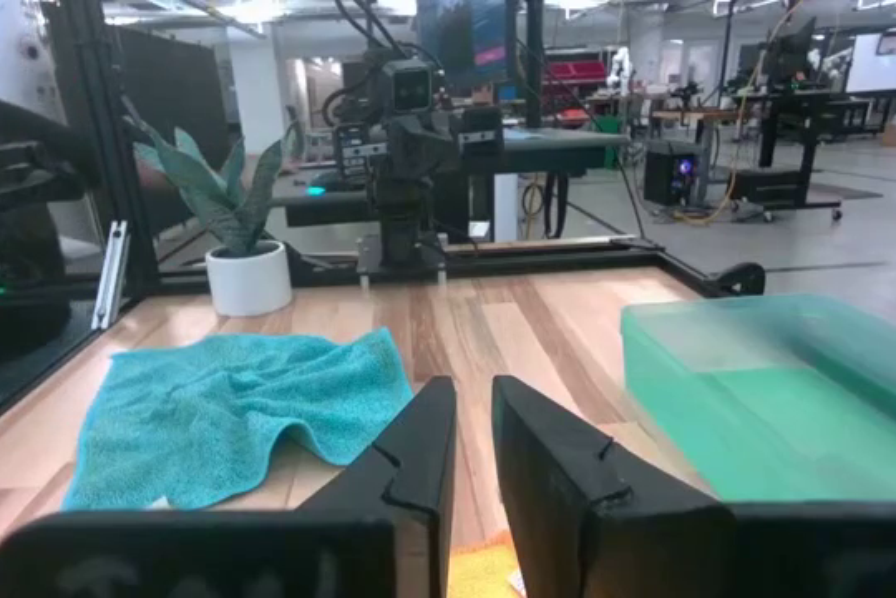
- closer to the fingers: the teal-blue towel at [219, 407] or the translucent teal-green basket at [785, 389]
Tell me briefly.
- The closer one is the teal-blue towel.
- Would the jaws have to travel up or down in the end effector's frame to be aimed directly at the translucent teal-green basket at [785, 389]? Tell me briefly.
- You'd move down.
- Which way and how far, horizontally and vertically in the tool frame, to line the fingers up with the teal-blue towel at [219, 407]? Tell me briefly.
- The gripper should go 16.2 cm left and 16.1 cm down.
